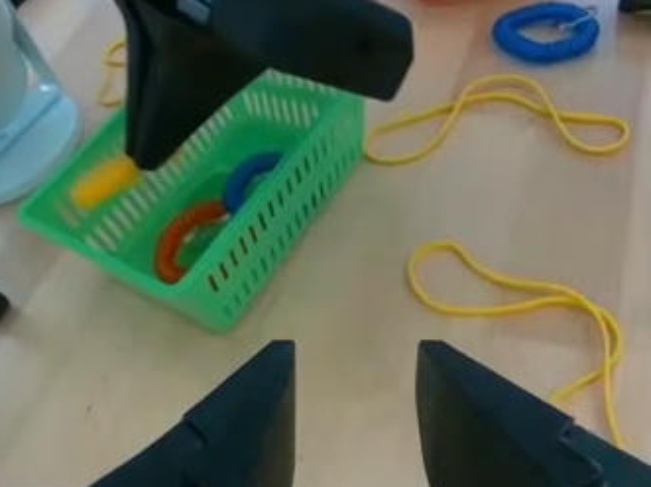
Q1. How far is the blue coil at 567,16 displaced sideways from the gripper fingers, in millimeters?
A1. right 142

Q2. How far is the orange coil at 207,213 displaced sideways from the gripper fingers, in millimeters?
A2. left 54

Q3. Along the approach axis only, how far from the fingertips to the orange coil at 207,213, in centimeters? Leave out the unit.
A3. 20.8

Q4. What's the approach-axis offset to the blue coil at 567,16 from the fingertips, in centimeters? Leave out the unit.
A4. 28.6

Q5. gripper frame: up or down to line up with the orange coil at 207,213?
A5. down

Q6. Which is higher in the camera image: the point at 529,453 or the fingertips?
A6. the fingertips

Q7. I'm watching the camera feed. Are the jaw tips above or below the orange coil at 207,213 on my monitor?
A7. below

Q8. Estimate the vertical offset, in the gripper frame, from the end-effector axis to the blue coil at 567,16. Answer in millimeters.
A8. up 63

